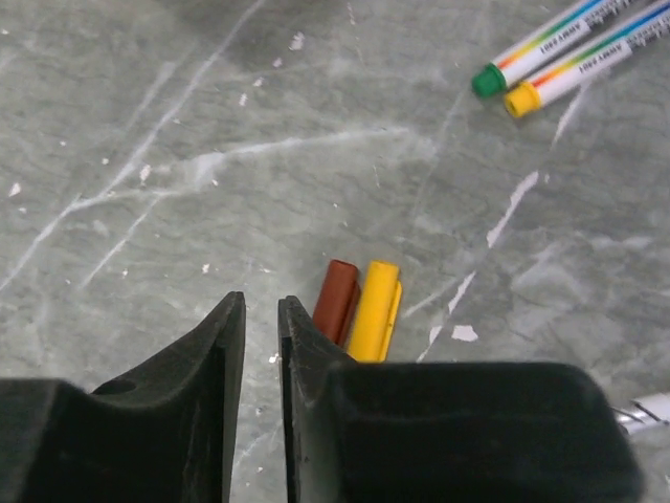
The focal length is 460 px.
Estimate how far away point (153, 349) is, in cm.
20.0
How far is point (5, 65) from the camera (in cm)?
20.8
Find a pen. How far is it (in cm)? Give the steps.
Pixel: (621, 41)
Edges: (599, 35), (616, 64)
Span in the image = sqrt((616 - 599)**2 + (64 - 35)**2) = 34 px
Physical span ~ 1.1 cm
Distance = focal length * physical span / span in the image = 460 * 1.1 / 34 = 14.9 cm
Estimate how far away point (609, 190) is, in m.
0.157
